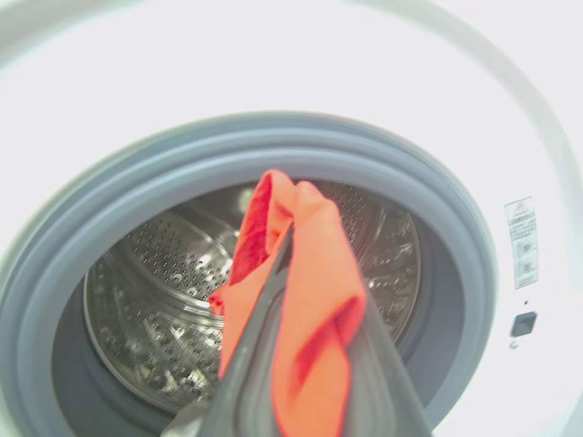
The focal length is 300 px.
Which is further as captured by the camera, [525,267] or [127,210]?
[525,267]

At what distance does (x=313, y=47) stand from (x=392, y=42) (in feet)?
0.124

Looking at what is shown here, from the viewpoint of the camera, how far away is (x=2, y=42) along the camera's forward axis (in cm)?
11.6

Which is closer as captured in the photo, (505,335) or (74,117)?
(74,117)

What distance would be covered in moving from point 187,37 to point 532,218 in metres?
0.228

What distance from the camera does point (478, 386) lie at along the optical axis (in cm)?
25.4

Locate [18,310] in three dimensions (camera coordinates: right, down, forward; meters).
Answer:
(-0.143, 0.048, 0.165)

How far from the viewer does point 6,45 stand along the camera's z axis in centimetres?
11.7

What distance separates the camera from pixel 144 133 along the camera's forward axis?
138mm

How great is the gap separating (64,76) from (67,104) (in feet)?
0.037

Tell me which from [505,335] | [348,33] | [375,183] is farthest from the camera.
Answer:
[505,335]

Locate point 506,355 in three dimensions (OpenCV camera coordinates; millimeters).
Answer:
(187, 121, 241)

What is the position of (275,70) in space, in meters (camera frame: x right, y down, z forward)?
(-0.007, -0.067, 0.133)

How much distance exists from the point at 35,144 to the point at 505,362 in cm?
35.6

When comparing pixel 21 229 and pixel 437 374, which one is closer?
pixel 21 229

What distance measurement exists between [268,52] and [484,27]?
0.104 metres

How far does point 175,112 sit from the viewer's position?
0.444ft

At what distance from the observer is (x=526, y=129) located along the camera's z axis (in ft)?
0.514

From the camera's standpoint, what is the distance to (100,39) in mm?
121

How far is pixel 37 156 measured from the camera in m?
0.136

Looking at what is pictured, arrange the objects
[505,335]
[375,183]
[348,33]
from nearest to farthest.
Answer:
[348,33], [375,183], [505,335]

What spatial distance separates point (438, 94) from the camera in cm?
14.4

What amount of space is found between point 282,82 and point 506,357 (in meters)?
0.286
